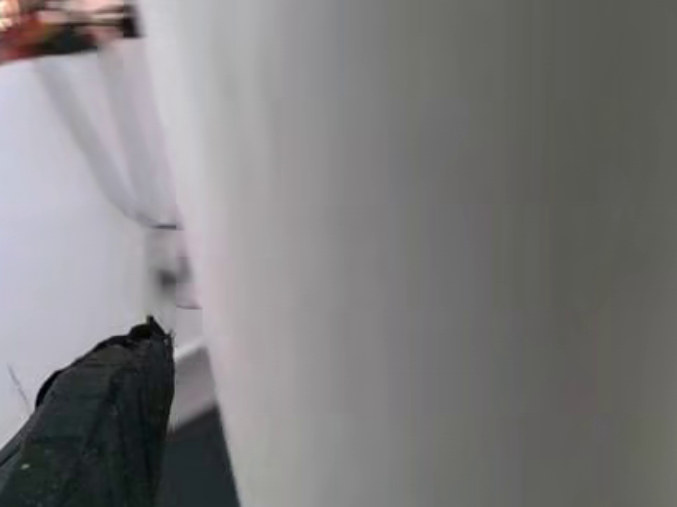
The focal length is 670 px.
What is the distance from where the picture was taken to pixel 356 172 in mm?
46

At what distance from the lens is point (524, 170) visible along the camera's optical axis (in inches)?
1.75

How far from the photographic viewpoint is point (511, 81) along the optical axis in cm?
4.3

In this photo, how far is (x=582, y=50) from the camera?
0.042 meters

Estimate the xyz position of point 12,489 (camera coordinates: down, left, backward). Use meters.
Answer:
(0.023, 0.032, -0.063)

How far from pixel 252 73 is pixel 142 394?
5.2cm

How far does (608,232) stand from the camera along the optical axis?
0.046 m

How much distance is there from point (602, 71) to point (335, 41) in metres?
0.016

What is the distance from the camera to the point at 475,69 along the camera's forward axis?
43 mm

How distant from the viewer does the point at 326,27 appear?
0.143 ft

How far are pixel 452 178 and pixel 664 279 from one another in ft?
0.055

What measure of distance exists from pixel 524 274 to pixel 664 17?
1.7cm

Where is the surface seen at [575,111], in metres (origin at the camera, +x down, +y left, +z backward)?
(-0.009, -0.015, -0.043)

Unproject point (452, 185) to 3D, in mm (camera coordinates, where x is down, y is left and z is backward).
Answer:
(-5, -7, -45)

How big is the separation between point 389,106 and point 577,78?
1.1cm

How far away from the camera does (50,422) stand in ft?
0.233

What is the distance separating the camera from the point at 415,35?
0.042 metres
